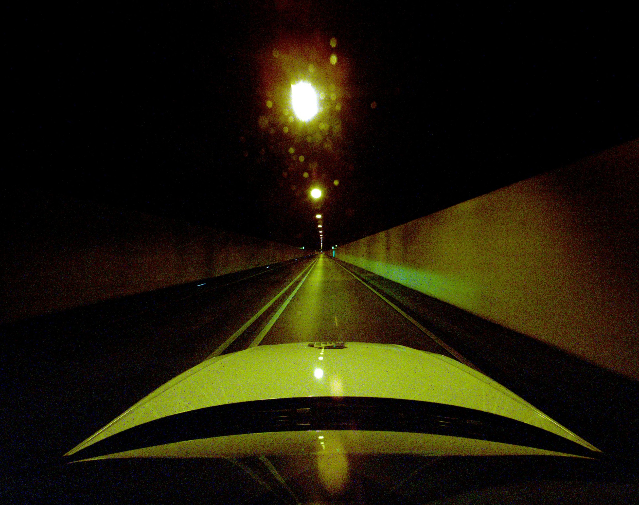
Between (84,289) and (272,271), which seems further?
(272,271)

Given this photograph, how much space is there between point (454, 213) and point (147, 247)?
9.79 metres

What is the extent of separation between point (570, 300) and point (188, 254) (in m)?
12.1

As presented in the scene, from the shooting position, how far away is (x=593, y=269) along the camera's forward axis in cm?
300

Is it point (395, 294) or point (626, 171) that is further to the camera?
point (395, 294)

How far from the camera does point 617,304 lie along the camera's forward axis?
2.74 metres

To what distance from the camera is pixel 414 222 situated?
9066 mm

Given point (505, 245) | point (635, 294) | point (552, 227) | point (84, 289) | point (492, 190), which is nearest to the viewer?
point (635, 294)

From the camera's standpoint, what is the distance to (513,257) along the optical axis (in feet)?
14.0

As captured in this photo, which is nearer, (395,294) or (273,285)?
(395,294)

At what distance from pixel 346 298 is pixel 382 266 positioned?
6.75 metres

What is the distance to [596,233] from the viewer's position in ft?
9.74

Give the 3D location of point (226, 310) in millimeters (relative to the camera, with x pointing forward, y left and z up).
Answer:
(6400, 2606, -1561)

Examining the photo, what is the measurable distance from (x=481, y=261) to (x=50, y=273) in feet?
31.3

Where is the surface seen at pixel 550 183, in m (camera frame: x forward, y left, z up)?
(3.59, -3.40, 1.00)

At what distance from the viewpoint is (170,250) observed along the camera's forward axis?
9530 mm

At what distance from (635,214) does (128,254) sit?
423 inches

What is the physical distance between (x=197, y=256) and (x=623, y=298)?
42.8ft

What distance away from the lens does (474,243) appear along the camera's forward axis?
5406mm

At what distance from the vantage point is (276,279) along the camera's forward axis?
44.5 feet

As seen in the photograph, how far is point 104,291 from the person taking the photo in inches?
263

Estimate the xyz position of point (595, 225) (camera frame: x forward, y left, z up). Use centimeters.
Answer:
(298, -339, 32)

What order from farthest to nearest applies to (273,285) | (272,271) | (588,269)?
(272,271) → (273,285) → (588,269)
